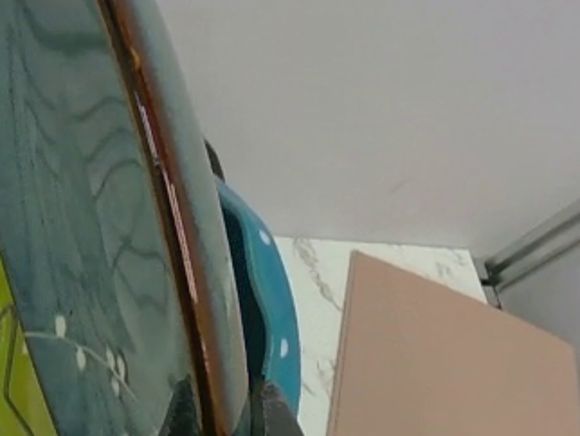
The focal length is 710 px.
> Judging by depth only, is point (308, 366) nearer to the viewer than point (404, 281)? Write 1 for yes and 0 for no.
1
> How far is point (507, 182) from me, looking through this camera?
0.587 meters
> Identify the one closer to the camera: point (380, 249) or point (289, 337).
point (289, 337)
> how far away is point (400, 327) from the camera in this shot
0.571 meters
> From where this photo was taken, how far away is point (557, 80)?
0.473 meters
